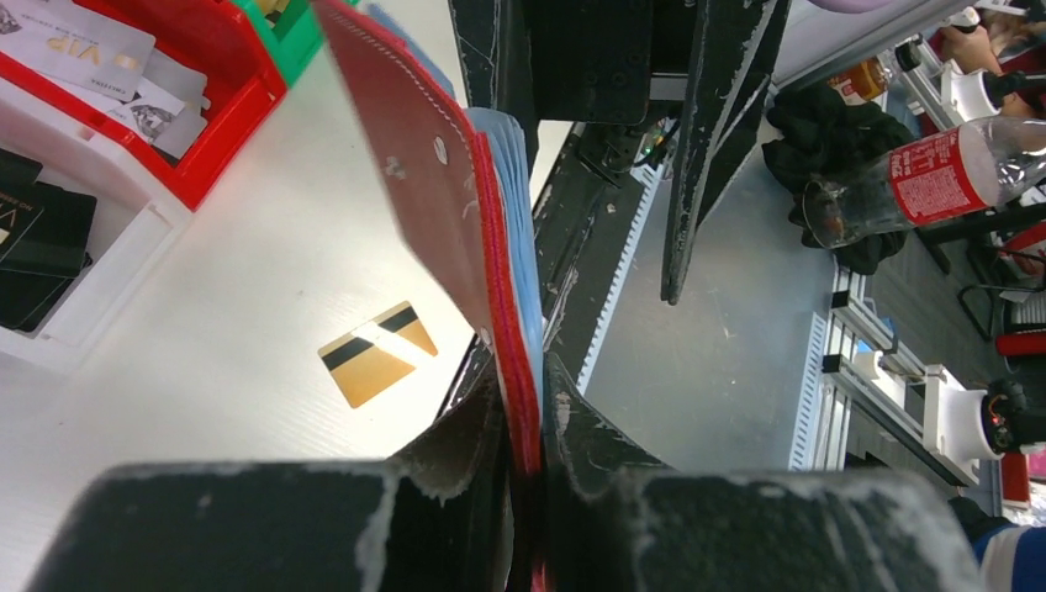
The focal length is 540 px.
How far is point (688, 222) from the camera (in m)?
0.141
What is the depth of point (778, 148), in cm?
78.3
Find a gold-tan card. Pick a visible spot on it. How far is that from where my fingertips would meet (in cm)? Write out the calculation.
Where the fingertips would meet: pixel (524, 364), depth ≈ 14.9 cm
Gold-tan card: pixel (371, 358), depth ≈ 42.7 cm
Ahead = object depth − fingertip depth = 42.7 − 14.9 = 27.8 cm
Right of the fingertips ≈ -12.6 cm
Down from the fingertips ≈ 3.0 cm
Total distance = √(ahead² + right² + down²) = √(27.8² + (-12.6)² + 3.0²) = 30.7 cm
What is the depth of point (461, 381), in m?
0.466
